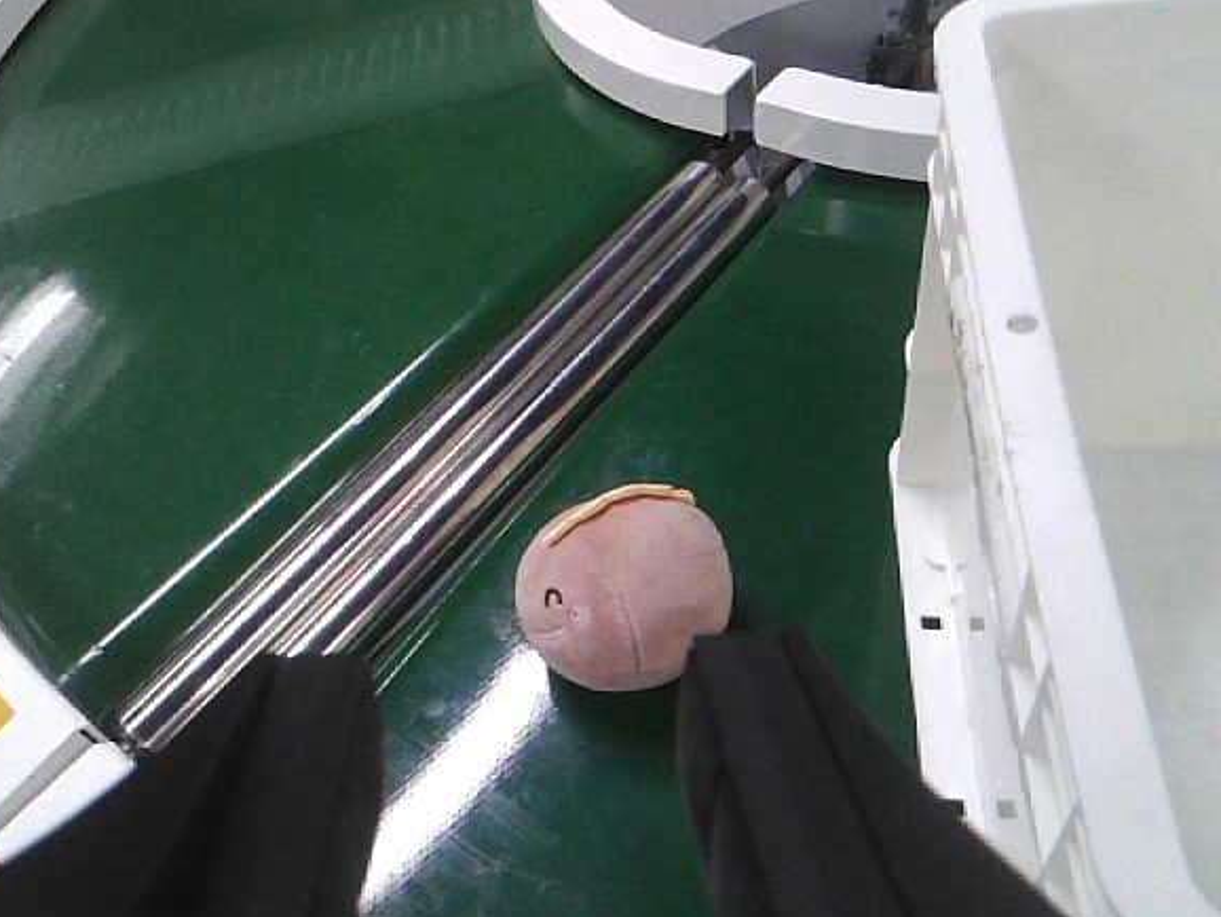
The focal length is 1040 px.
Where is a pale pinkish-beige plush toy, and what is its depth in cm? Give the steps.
Pixel: (622, 577)
Opposite edges: (526, 636), (723, 548)
Size in the image = sqrt((723 - 526)**2 + (636 - 548)**2) = 216 px
Physical size ~ 8.9 cm
Depth = focal length * physical size / size in the image = 1040 * 8.9 / 216 = 42.9 cm
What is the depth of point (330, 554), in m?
0.537
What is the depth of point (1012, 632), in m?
0.238
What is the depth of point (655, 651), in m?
0.410
